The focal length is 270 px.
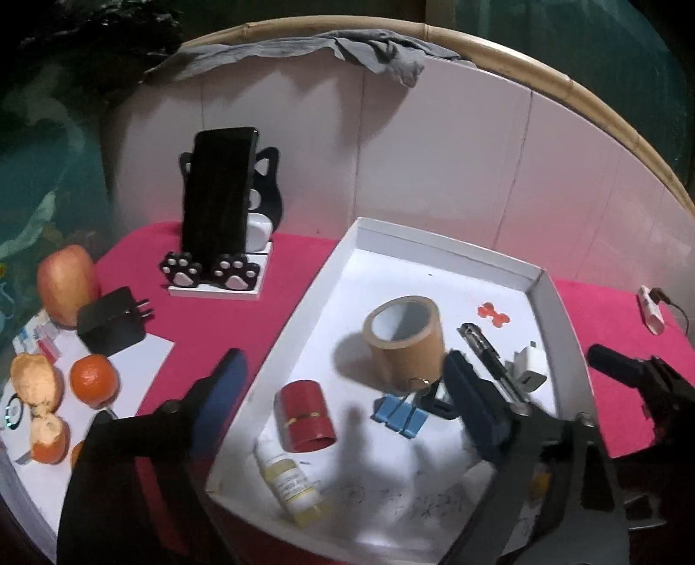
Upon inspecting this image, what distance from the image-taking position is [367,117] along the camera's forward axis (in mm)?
249

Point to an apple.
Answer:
[65,288]

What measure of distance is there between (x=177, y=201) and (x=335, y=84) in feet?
0.888

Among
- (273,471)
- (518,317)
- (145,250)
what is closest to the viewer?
(273,471)

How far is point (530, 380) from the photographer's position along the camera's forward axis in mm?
176

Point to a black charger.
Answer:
[110, 326]

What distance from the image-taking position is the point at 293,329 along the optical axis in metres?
0.185

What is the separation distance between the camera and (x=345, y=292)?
26.9 centimetres

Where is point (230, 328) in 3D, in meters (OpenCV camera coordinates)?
(-0.099, 0.038, 0.218)

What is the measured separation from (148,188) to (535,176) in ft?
1.789

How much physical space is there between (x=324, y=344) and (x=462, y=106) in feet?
0.935

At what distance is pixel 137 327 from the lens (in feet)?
0.602

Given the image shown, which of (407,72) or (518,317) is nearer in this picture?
(407,72)

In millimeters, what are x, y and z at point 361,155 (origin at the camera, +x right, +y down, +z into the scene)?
(20, -145, 277)

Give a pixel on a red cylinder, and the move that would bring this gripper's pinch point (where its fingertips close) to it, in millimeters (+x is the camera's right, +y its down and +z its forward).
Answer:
(306, 419), offset (-21, 43, 9)

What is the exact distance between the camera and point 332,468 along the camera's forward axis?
13.9cm

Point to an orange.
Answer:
(93, 380)

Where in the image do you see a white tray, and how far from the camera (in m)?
[439,270], 0.312 m

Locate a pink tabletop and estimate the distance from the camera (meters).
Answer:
(243, 321), 0.227 meters

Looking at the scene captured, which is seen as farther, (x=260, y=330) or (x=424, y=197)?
(x=424, y=197)

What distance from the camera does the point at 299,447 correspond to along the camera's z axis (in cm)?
13.9

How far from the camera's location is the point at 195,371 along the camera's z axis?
18.2 centimetres

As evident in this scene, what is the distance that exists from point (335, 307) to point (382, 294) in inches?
2.07
